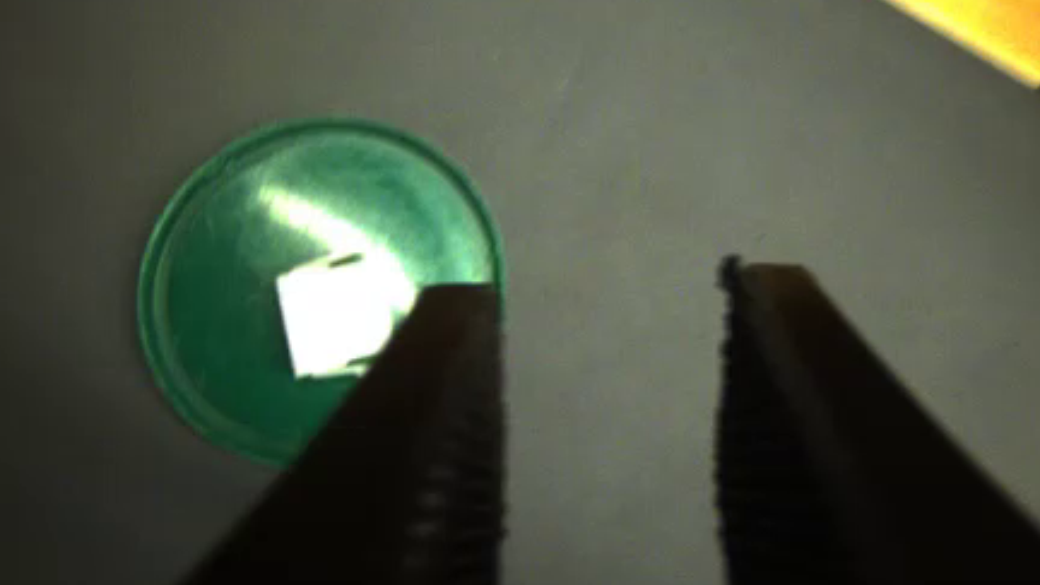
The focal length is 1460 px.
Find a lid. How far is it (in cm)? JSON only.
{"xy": [225, 253], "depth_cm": 27.5}
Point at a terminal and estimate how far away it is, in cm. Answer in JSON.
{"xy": [326, 318], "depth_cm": 27.6}
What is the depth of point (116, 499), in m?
0.271
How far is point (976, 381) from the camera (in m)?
0.307
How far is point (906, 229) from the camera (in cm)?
30.6
